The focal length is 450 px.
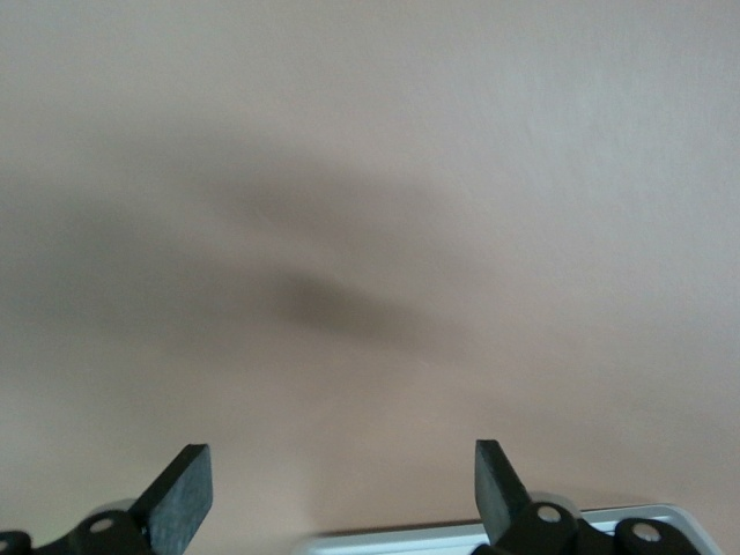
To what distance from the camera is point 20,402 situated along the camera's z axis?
0.348 meters

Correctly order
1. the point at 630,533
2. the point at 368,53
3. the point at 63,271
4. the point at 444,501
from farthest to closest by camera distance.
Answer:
the point at 444,501, the point at 63,271, the point at 368,53, the point at 630,533

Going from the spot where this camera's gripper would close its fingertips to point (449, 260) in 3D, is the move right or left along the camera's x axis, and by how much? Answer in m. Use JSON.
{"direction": "right", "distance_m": 0.058}

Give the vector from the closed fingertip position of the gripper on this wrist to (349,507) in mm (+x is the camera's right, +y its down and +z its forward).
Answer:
(-9, 115, 189)

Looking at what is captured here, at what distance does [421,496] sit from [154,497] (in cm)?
26.9

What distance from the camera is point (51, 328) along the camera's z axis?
0.324 meters

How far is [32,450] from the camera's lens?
36.2 cm

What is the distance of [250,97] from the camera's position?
0.862 feet

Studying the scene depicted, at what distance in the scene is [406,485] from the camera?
1.121 feet

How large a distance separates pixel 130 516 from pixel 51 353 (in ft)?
0.927

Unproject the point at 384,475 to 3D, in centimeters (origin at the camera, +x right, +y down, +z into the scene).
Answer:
(0.8, 14.7, 34.1)

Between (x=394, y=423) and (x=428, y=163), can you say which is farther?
(x=394, y=423)

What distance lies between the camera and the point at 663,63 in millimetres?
239

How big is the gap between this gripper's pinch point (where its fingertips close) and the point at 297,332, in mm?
153

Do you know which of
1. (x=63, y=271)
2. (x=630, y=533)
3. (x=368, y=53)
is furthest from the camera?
(x=63, y=271)

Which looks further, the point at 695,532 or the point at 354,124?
the point at 695,532

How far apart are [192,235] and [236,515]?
0.234 metres

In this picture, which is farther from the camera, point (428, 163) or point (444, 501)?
point (444, 501)

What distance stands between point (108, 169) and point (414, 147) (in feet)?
0.638

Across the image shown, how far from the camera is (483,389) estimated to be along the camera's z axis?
12.20 inches

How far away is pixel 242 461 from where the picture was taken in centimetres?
34.8

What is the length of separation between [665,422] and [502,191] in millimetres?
199

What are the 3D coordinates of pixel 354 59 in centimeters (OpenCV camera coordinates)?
(-1.1, -12.6, 25.2)

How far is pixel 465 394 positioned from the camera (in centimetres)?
31.2

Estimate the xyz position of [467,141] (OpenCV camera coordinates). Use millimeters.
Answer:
(55, -82, 260)

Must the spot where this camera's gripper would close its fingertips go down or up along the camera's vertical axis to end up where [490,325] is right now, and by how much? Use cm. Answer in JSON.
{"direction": "up", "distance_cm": 3.4}

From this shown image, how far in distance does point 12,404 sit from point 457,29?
1.372ft
